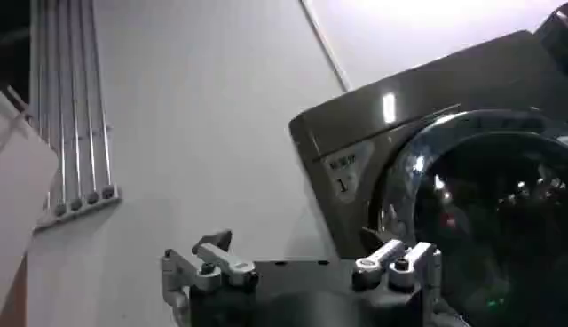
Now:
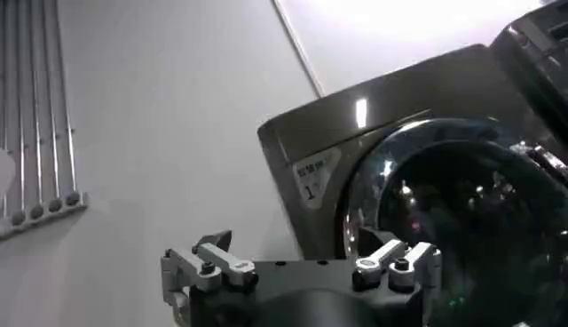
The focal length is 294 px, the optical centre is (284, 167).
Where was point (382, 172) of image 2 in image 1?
[418, 165]
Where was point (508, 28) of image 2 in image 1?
[556, 13]
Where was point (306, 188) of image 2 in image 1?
[339, 181]
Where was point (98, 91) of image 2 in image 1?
[130, 89]
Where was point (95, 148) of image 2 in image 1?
[128, 144]
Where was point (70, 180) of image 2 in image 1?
[106, 175]
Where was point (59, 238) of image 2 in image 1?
[96, 229]
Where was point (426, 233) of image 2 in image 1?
[462, 229]
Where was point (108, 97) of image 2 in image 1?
[140, 95]
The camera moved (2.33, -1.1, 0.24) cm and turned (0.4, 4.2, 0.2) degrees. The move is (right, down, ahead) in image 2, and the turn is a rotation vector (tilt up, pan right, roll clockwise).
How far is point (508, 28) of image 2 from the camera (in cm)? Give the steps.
Match in image 1: (556, 13)
Lens distortion: small
Without the rotation = (556, 13) rotated by (-0.4, -4.2, -0.2) degrees = (517, 24)
Shift in x = 517 − 508 = 9 px, too small to triangulate
Depth ≈ 79.3 cm
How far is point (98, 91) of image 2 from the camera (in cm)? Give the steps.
Match in image 1: (130, 89)
Lens distortion: small
Without the rotation = (130, 89) rotated by (-0.4, -4.2, -0.2) degrees = (101, 89)
Shift in x = 101 − 98 = 3 px, too small to triangulate
Depth ≈ 176.0 cm
